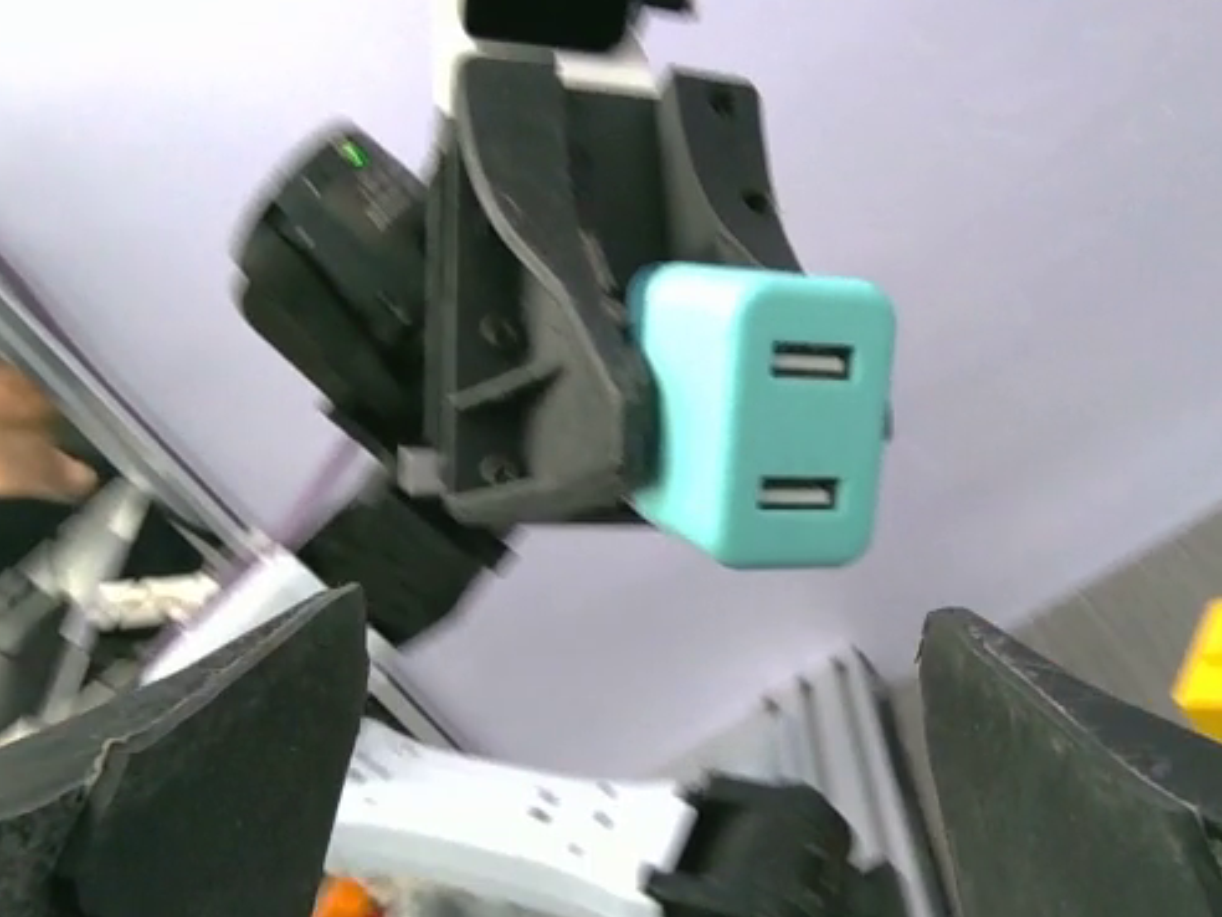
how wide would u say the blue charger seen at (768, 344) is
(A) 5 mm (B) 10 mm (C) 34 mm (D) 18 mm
C
